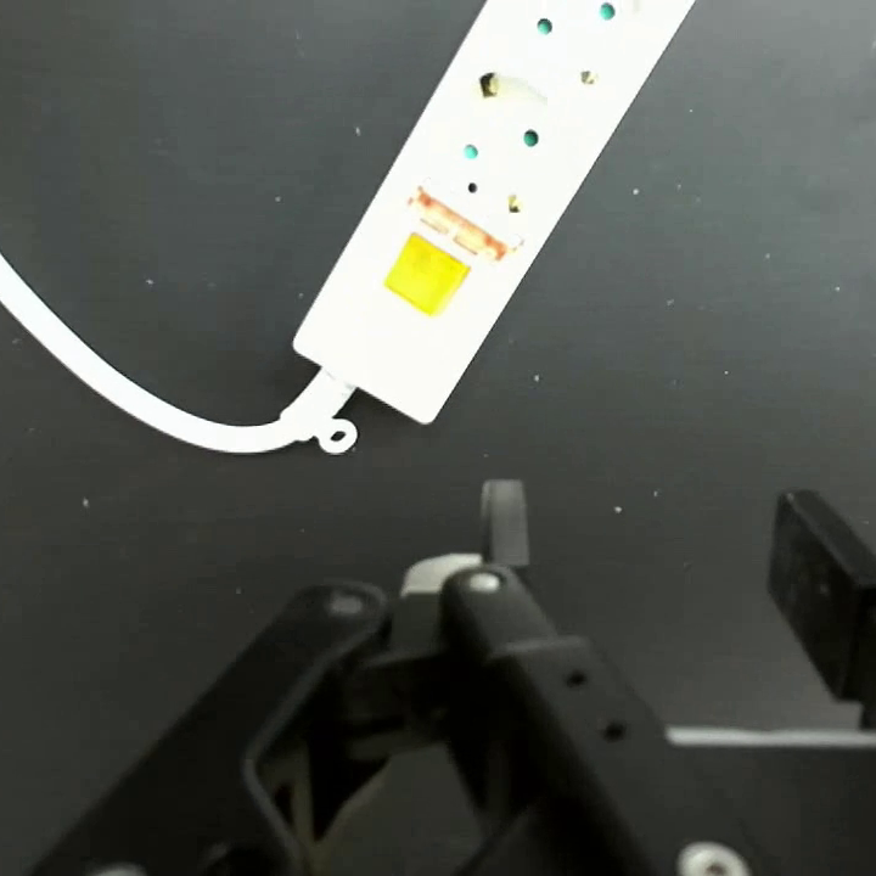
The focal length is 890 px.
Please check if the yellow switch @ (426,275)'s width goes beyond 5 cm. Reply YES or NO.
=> NO
